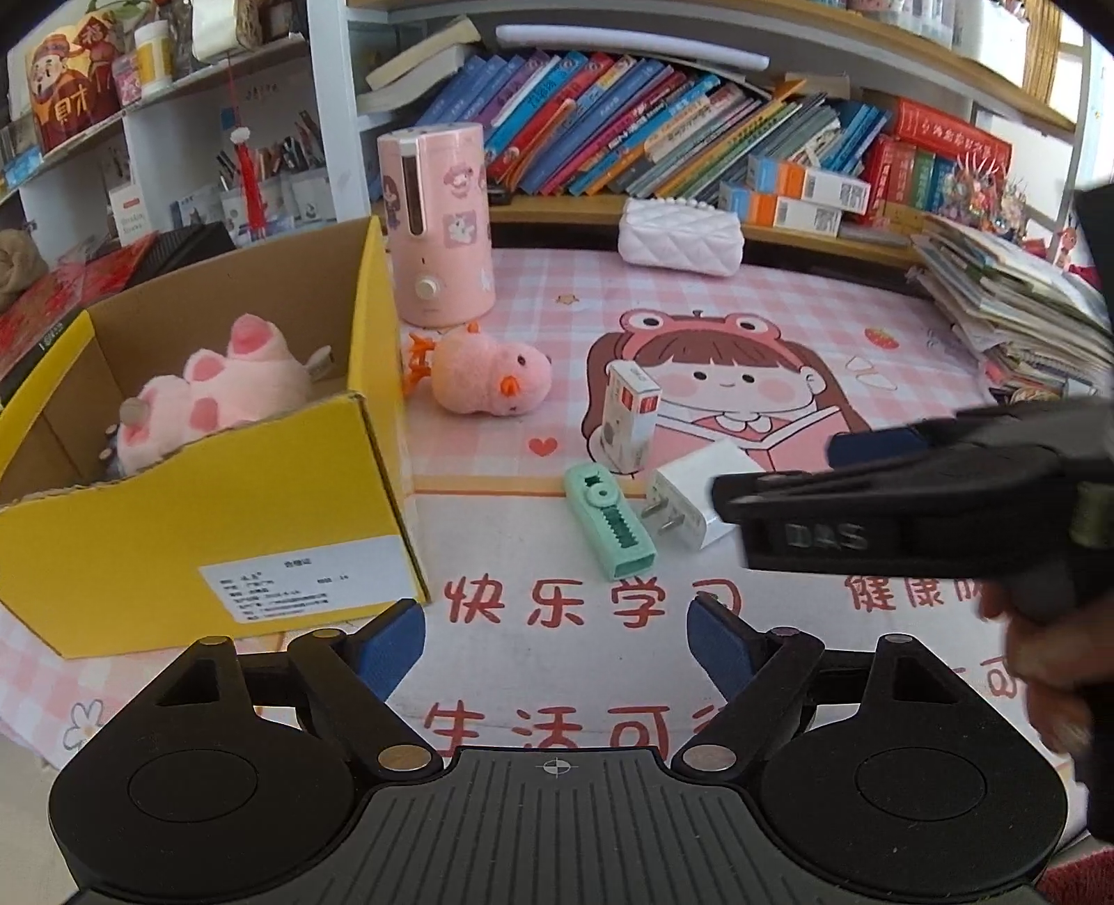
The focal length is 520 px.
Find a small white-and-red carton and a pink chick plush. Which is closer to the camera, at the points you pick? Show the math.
Small white-and-red carton: pixel (631, 418), depth: about 25.8 cm
Pink chick plush: pixel (488, 376), depth: about 29.4 cm
Depths: 25.8 < 29.4
Answer: small white-and-red carton
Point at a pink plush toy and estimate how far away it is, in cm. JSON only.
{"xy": [216, 390], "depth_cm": 18.4}
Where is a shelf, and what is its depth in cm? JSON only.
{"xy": [569, 210], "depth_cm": 52.8}
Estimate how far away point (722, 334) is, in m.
0.399
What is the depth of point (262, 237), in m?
0.601
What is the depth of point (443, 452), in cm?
29.8
